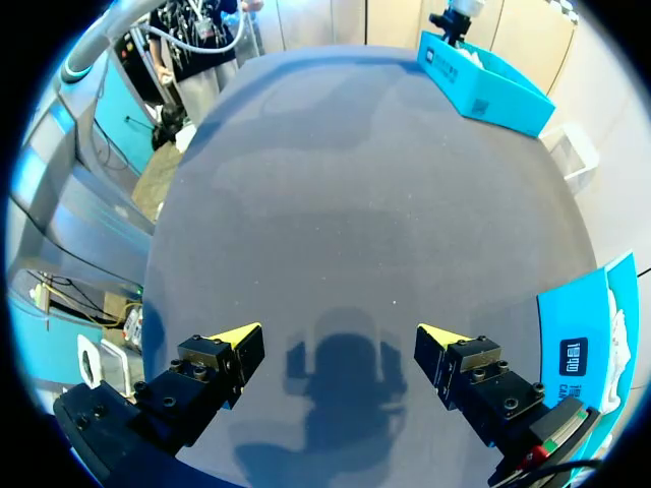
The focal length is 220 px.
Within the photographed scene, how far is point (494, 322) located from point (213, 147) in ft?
1.892

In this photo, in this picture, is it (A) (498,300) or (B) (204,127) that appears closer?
(A) (498,300)

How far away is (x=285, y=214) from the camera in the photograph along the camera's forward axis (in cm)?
28.4

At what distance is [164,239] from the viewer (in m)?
0.280

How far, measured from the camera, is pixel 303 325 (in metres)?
0.232

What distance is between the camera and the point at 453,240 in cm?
26.2

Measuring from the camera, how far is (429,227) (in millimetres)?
269

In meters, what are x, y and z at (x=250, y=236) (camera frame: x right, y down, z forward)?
(-0.122, -0.019, 0.275)

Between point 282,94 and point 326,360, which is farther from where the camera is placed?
point 282,94

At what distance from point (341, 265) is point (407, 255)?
83 millimetres

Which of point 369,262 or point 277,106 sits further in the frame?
point 277,106

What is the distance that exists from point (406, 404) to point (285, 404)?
14.1 cm

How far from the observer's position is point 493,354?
0.209 feet

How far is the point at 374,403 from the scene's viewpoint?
19.6 cm

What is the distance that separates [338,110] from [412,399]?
49.6 cm

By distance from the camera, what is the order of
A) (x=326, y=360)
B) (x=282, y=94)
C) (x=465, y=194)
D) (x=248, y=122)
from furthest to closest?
(x=282, y=94), (x=248, y=122), (x=465, y=194), (x=326, y=360)

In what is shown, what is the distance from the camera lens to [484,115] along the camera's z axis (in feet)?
1.133

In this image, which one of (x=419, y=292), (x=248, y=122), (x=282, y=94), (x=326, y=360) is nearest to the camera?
(x=326, y=360)

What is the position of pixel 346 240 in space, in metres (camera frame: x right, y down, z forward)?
(0.008, -0.012, 0.267)

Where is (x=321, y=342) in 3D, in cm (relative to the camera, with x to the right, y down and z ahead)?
(-2.0, 10.3, 22.5)

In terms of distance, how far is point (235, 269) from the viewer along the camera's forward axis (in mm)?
258

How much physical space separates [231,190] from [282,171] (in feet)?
0.292

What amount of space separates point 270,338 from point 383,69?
2.326 ft
